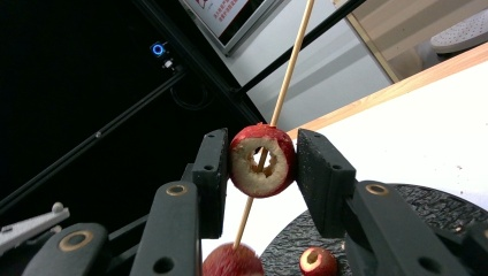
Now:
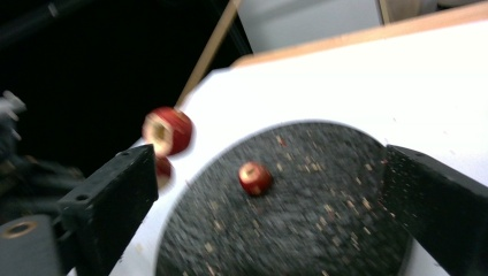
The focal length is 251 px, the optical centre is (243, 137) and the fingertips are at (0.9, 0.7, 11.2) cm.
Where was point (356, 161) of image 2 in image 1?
[437, 224]
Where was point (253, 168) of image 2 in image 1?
[316, 255]
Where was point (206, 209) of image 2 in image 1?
out of view
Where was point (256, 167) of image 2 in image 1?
[318, 254]
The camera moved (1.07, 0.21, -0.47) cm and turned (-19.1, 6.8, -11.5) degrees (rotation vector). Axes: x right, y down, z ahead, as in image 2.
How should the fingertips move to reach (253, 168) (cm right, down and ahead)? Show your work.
Match in image 1: (316, 255)
Lens distortion: small
Corrected for the turn = (316, 255) rotated by (19.1, -6.8, 11.5) degrees = (265, 170)
Shift in x = 265 - 253 = 12 px
Pixels from centre = 265 - 243 = 22 px
Depth = (focal length * move right - pixels from centre * move ahead) / shift = (251 * 1.07 - 22 * (-0.47)) / 12 = (268.57 - (-10.34)) / 12 = 278.91 / 12 = 23.2 cm
Right of the camera = (x - centre x) * depth / focal length = (253 - 243) * 23.2 / 251 = 0.9 cm
Down from the camera = (y - centre y) * depth / focal length = (168 - 137) * 23.2 / 251 = 2.9 cm
From the fingertips = (right, down, depth) - fingertips = (0.9, 2.9, 23.2) - (0.9, 0.7, 11.2) = (0.0, 2.2, 12.0) cm
Between the fingers? no
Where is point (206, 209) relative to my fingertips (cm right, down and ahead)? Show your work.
Match in image 1: out of view, so can't triangulate
Depth ≈ 24.9 cm
Right of the camera = (x - centre x) * depth / focal length = (206 - 243) * 24.9 / 251 = -3.7 cm
Down from the camera = (y - centre y) * depth / focal length = (209 - 137) * 24.9 / 251 = 7.1 cm
From the fingertips = (right, down, depth) - fingertips = (-3.7, 7.1, 24.9) - (0.9, 0.7, 11.2) = (-4.6, 6.4, 13.7) cm
Between the fingers? no
